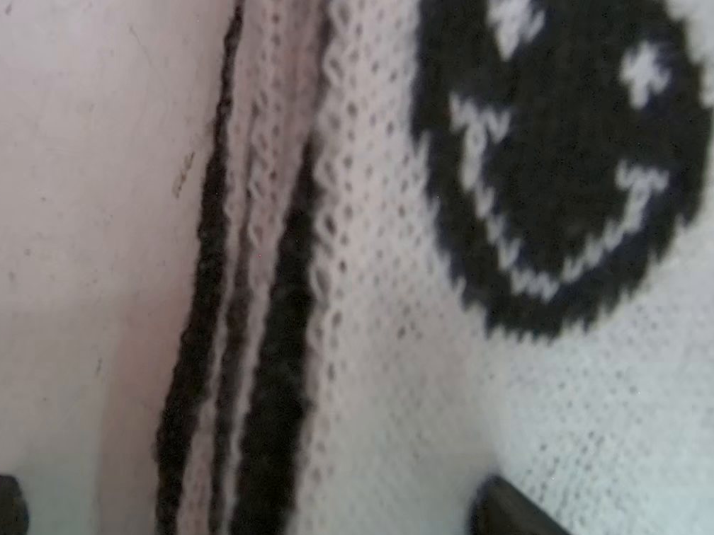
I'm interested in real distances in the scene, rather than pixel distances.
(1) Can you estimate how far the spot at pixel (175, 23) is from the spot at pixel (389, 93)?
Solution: That's roughly 5.5cm.
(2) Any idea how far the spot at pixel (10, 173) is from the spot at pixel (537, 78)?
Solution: Straight line: 9.7cm.
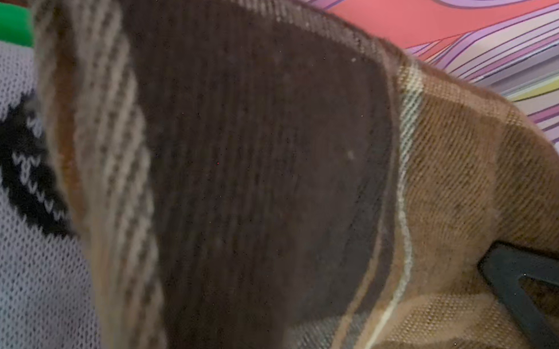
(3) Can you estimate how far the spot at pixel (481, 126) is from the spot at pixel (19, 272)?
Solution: That's roughly 21.2cm.
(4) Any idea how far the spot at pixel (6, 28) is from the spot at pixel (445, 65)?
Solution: Straight line: 55.1cm.
